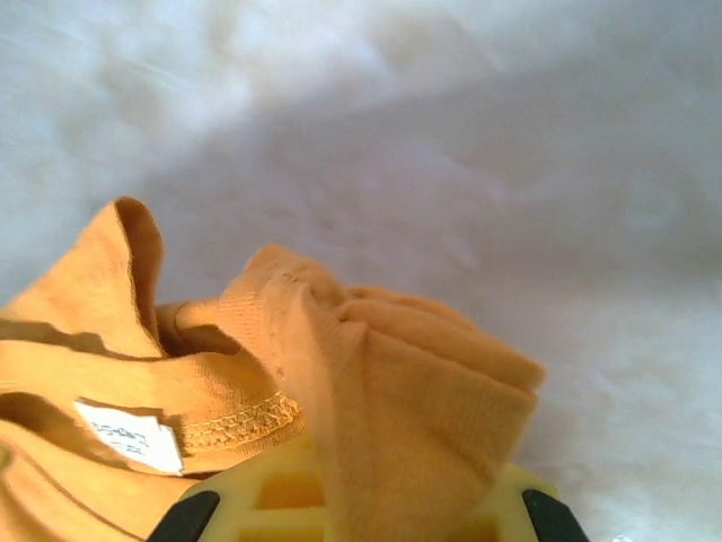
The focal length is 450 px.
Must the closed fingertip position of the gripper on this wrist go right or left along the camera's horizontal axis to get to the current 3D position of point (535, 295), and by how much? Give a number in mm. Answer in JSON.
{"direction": "right", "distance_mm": 61}

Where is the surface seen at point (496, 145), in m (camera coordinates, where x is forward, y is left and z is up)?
(0.164, -0.050, 0.048)

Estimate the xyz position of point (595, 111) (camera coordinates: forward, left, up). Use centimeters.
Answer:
(14.5, -7.7, 5.4)

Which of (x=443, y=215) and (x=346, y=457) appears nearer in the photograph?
(x=346, y=457)

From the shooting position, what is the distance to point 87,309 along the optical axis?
11.4cm

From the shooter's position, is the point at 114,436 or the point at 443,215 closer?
the point at 114,436

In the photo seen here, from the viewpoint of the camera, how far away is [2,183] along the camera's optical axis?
0.451 m

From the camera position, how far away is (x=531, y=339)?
157mm

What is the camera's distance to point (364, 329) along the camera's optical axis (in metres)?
0.069

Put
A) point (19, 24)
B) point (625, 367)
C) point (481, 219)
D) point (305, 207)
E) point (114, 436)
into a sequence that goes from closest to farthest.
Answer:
point (114, 436) < point (625, 367) < point (481, 219) < point (305, 207) < point (19, 24)

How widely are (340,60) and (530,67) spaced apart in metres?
0.089

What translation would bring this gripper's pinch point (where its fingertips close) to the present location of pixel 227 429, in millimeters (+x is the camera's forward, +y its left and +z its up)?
(10, 32, -1)

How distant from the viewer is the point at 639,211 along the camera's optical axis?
0.454 feet

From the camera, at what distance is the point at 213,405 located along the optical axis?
0.333 feet

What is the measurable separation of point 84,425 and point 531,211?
0.513 feet

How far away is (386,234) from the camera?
0.626 ft

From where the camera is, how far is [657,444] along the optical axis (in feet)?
0.445

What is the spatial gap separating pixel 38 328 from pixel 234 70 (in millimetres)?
179

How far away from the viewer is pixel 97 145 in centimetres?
33.7

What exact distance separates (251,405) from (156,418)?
0.024 m

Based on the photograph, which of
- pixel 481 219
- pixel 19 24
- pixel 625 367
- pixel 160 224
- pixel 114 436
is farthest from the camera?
pixel 19 24

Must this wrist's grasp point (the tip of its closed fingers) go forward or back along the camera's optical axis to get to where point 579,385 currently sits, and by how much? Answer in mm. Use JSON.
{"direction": "forward", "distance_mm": 55}

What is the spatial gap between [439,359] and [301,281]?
0.095 ft

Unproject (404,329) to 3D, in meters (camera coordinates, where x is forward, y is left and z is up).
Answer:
(0.070, -0.007, -0.008)

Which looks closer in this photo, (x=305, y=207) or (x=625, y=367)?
(x=625, y=367)

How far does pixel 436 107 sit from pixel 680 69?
81 mm

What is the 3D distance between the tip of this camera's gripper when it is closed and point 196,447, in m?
0.042
